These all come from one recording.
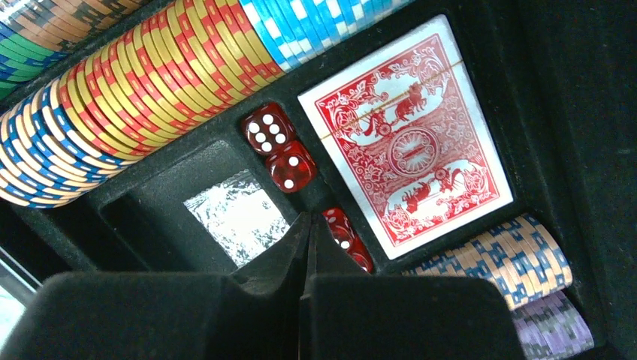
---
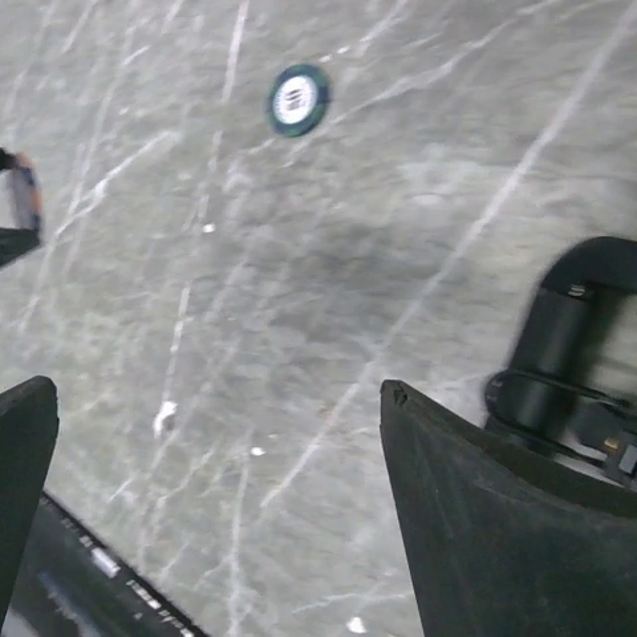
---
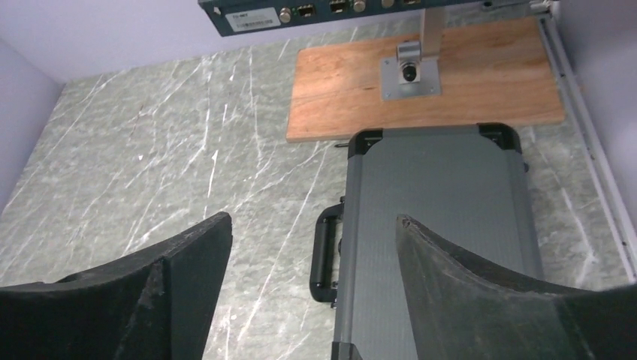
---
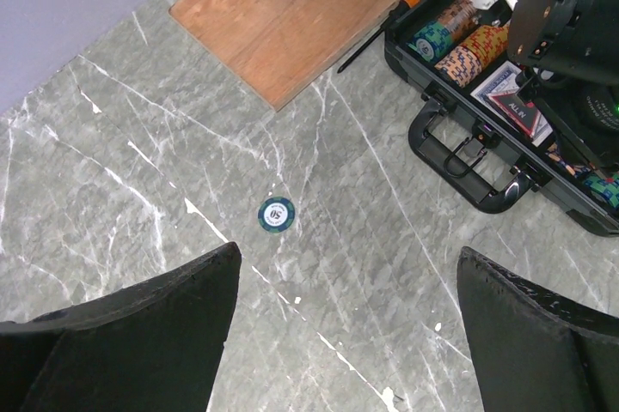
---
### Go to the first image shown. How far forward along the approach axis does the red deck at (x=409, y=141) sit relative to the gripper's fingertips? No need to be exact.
About 2 centimetres.

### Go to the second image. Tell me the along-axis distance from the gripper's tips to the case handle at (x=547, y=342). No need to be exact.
About 6 centimetres.

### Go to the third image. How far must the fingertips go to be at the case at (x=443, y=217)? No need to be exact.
About 27 centimetres.

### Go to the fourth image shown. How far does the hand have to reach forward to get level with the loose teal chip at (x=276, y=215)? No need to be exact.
About 17 centimetres.

